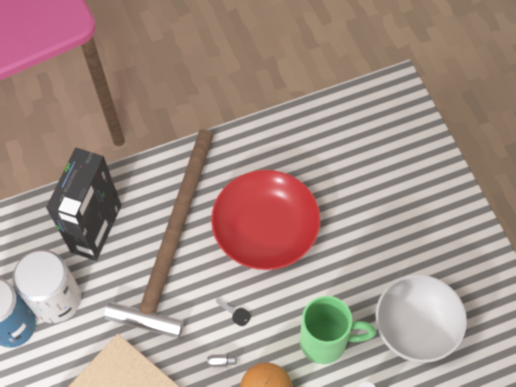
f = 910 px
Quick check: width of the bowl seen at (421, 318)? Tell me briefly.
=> It's about 0.4 feet across.
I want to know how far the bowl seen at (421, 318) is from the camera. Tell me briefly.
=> It's roughly 4.3 feet from the lens.
